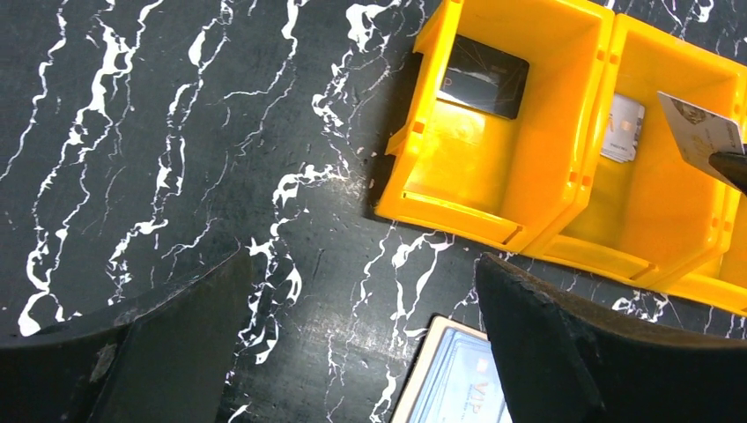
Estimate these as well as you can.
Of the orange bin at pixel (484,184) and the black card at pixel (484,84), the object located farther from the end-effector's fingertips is the black card.
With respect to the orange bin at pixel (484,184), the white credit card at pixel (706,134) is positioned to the right in the frame.
